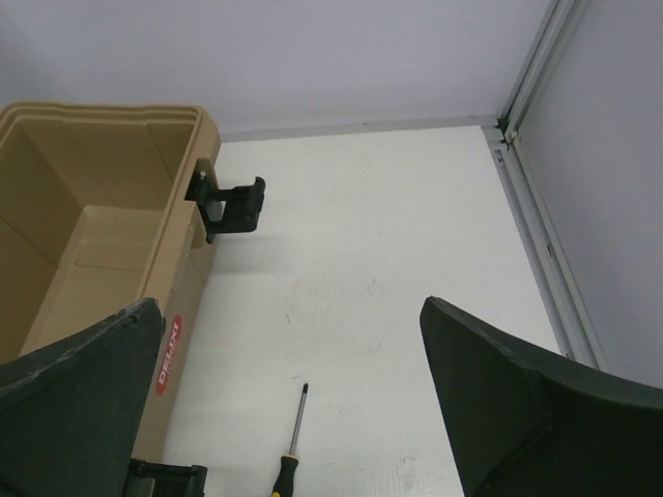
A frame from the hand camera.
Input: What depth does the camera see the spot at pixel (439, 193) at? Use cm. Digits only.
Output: 60.6
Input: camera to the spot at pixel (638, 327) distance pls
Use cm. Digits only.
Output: 47.8
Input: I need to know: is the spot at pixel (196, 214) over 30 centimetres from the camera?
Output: Yes.
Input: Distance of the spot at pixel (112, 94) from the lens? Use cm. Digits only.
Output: 59.7
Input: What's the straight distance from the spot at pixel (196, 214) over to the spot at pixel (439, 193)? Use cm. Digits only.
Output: 34.4
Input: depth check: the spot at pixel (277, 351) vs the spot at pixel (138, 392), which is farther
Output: spot at pixel (277, 351)
